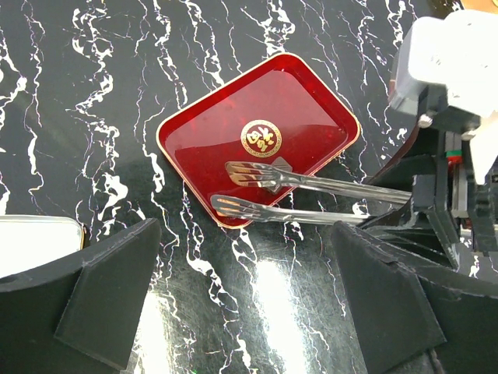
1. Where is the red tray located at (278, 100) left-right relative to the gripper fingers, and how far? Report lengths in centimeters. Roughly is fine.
4 to the right
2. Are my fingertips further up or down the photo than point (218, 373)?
up
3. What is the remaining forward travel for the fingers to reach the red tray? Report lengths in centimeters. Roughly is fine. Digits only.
29
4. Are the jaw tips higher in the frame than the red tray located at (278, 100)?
no
